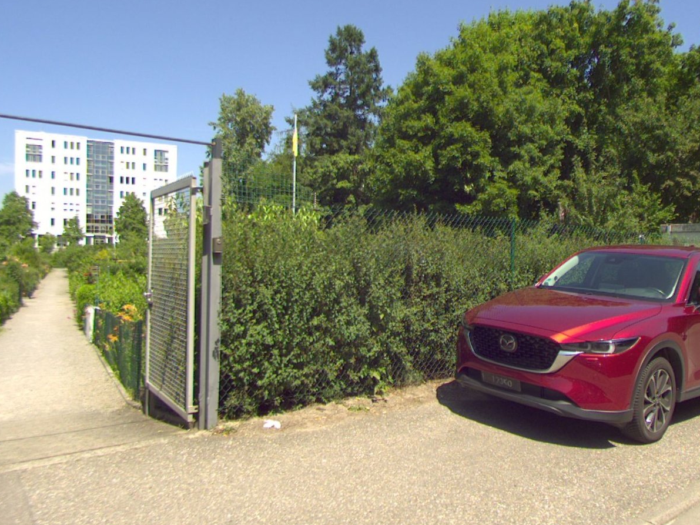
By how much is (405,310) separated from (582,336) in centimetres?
191

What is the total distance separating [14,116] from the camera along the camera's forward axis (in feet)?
13.1

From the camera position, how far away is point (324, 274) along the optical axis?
17.9ft

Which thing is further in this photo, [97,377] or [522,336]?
[97,377]

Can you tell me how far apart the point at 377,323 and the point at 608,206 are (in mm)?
19160

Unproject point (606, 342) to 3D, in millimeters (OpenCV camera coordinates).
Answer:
(2061, 619, 4602)

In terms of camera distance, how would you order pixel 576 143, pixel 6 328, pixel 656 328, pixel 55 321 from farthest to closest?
pixel 576 143, pixel 55 321, pixel 6 328, pixel 656 328

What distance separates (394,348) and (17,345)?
1488 centimetres

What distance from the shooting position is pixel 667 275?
23.8 ft

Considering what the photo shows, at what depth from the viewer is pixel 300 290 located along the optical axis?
203 inches

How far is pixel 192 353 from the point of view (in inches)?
210

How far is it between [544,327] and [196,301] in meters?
3.00

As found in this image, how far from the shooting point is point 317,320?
17.8ft

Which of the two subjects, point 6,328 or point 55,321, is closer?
point 6,328

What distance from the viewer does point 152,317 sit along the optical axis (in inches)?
245

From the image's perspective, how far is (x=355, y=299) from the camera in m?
5.73

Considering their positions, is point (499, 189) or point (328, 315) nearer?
point (328, 315)

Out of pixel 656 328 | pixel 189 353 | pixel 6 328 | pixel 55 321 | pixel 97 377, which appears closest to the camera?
pixel 656 328

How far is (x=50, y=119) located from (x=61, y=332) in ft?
63.3

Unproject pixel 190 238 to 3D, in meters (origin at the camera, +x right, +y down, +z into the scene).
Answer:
(-1.42, -0.20, 5.26)

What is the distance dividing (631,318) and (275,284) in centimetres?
301

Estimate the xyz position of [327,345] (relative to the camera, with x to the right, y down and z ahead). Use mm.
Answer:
(-212, 768, 5600)

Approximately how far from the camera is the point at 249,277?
16.5ft
